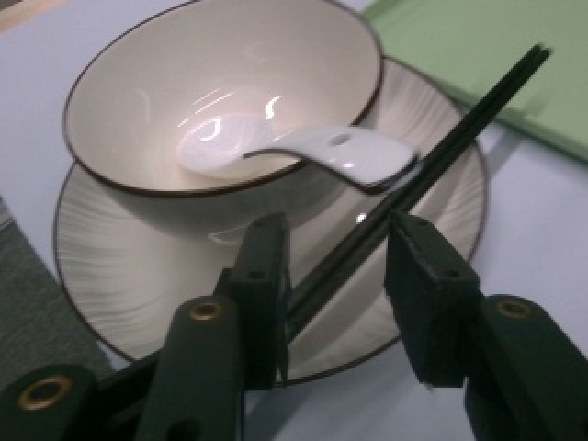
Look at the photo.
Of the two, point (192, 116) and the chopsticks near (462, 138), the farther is point (192, 116).
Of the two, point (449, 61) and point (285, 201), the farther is point (449, 61).
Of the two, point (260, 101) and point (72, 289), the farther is point (260, 101).
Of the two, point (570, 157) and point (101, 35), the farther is point (101, 35).
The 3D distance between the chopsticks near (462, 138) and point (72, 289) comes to 0.164 m.
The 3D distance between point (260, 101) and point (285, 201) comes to 0.085 m.
